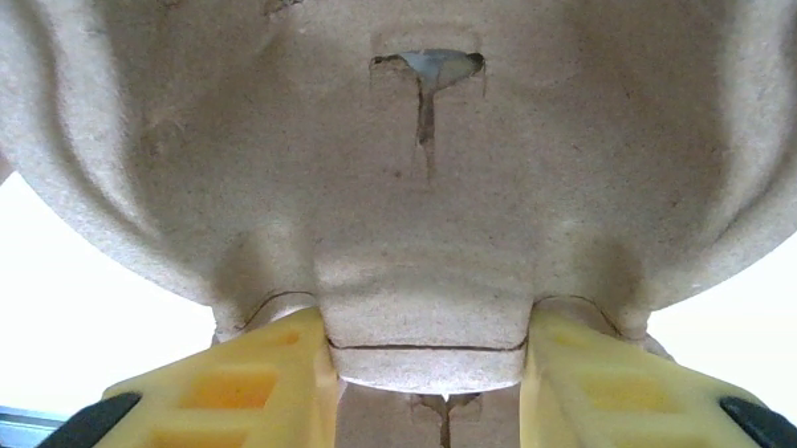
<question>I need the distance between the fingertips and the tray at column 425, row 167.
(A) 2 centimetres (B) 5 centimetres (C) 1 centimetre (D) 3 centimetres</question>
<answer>(D) 3 centimetres</answer>
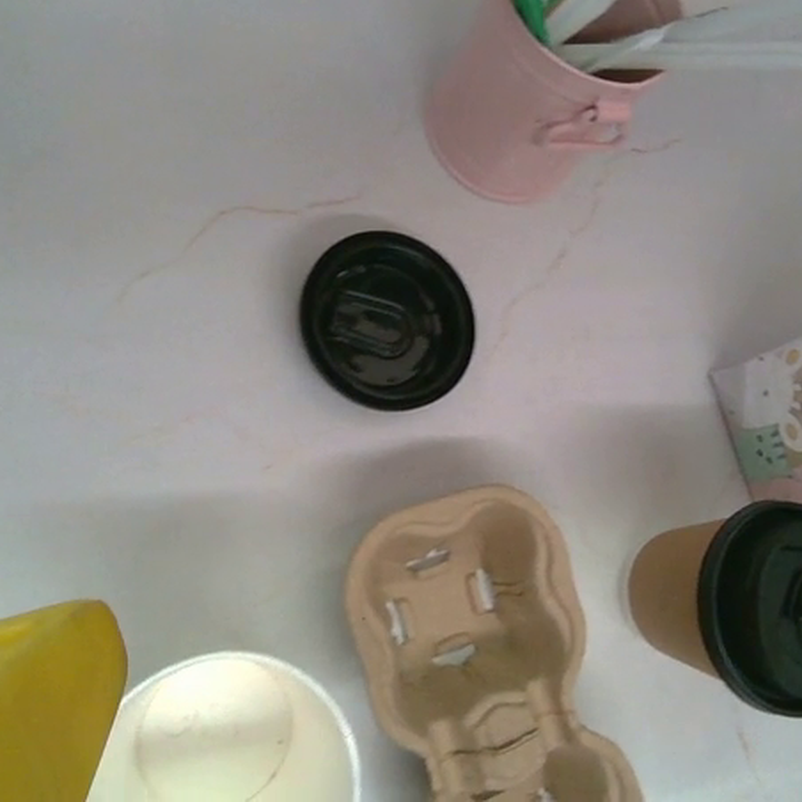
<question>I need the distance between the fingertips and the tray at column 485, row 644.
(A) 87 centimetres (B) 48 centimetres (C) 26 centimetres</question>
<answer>(C) 26 centimetres</answer>
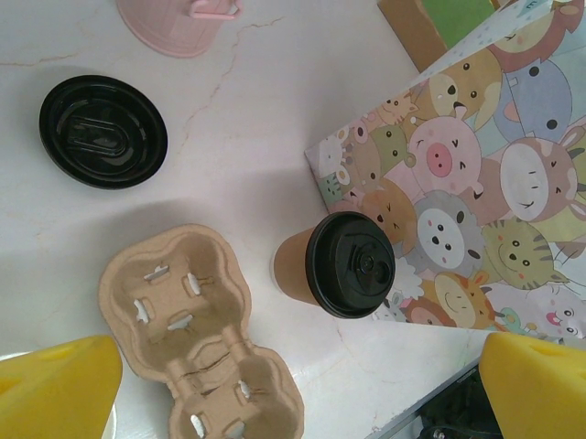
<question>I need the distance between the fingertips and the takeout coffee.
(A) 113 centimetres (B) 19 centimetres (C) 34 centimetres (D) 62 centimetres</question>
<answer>(B) 19 centimetres</answer>
